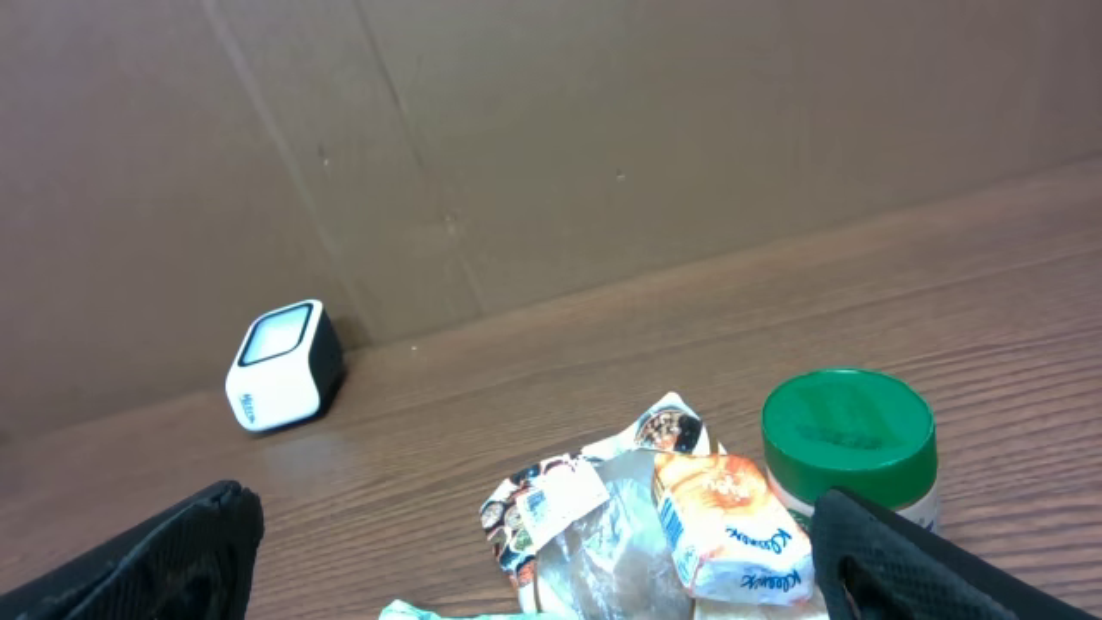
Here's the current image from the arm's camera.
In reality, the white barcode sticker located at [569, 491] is 4.9 centimetres wide.
